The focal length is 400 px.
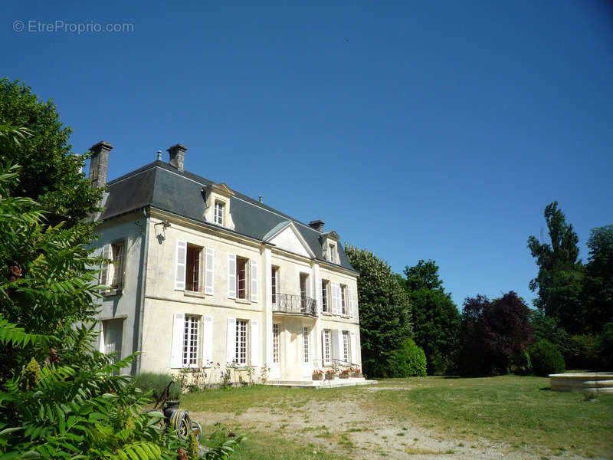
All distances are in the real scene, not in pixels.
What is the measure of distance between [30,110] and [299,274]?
1500cm

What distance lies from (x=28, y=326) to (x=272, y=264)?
18.5m

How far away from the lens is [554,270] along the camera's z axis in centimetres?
4494

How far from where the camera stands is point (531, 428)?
24.3 ft

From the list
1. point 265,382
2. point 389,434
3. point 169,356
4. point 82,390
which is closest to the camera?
point 82,390

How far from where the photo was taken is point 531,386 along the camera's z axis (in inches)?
595

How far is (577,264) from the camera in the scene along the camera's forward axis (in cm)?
4444

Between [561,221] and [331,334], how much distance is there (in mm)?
37634

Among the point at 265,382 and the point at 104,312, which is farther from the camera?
the point at 265,382

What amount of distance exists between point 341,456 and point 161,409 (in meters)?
2.69

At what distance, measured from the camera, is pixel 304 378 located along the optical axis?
20.2 m

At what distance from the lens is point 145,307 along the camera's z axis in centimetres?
1389

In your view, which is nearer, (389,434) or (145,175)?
(389,434)

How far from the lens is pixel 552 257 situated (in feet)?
154

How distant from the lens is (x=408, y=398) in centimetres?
1215

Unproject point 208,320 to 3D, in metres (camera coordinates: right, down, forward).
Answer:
(-3.90, 3.57, 16.00)

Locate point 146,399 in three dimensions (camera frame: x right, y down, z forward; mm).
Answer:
(-731, 773, 1848)

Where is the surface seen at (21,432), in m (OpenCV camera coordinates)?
(-1.05, 0.74, 1.48)

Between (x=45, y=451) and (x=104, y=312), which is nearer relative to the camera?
(x=45, y=451)

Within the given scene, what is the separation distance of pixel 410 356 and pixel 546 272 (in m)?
26.6

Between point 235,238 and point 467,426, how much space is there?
12.5m

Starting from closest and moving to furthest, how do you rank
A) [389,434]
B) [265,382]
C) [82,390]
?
1. [82,390]
2. [389,434]
3. [265,382]

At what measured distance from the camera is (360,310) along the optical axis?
28828 mm
